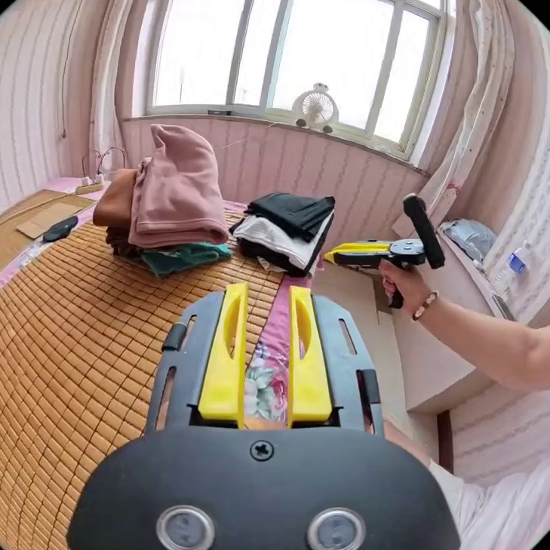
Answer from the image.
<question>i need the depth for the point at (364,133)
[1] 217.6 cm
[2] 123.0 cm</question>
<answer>2</answer>
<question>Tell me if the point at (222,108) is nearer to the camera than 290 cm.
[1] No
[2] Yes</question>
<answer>2</answer>
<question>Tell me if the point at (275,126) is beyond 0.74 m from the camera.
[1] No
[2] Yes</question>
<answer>2</answer>
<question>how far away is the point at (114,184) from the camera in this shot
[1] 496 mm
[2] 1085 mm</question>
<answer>1</answer>
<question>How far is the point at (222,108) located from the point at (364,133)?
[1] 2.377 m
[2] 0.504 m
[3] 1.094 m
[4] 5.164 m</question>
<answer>3</answer>
